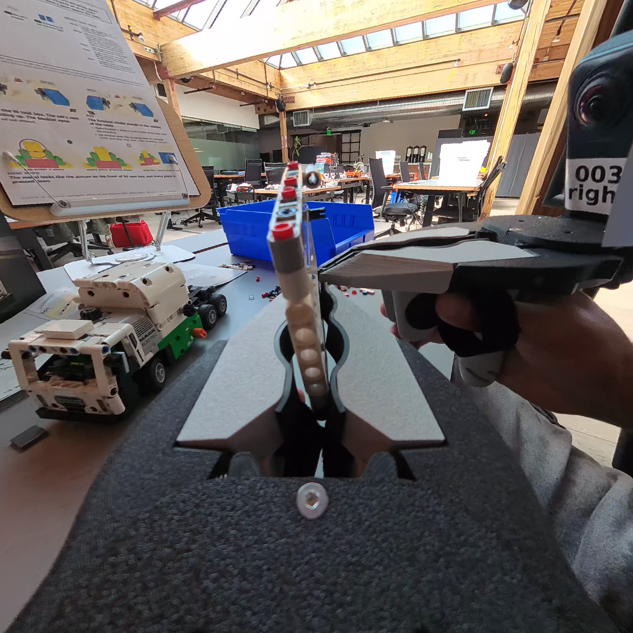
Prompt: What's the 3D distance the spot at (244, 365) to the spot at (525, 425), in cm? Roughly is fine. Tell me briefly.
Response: Around 40 centimeters.

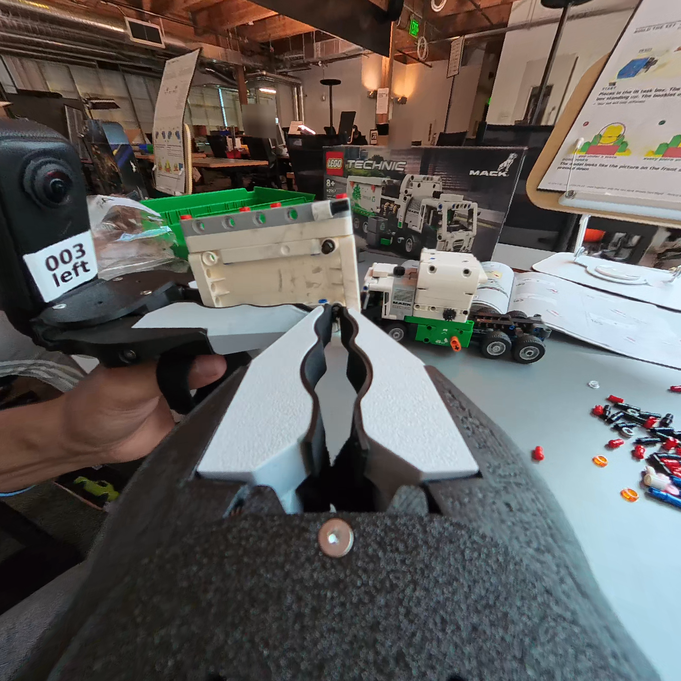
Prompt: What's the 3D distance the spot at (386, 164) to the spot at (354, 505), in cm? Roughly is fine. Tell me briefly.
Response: Around 55 centimeters.

